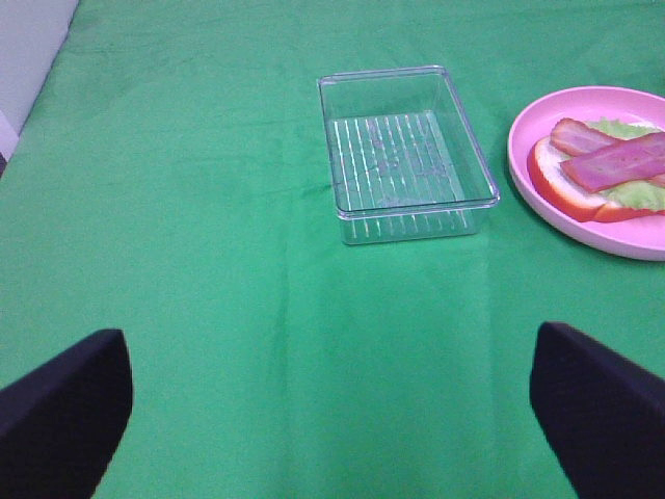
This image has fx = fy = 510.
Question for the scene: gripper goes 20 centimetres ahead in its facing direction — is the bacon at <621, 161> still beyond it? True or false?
True

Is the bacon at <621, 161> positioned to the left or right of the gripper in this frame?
Right

